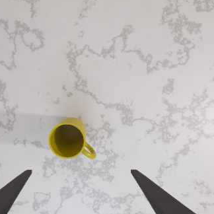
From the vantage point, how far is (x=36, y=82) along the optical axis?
402 millimetres

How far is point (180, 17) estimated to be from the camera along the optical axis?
1.430 ft

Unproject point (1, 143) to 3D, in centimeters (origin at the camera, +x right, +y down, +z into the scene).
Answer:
(-26.0, 8.8, 39.3)

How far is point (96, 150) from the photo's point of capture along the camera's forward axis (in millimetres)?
421

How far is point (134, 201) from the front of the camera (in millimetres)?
434

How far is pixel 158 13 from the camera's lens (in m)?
0.430

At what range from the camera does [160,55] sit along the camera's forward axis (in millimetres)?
433

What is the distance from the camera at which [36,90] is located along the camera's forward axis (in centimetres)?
40.2

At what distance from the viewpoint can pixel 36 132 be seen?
403 mm
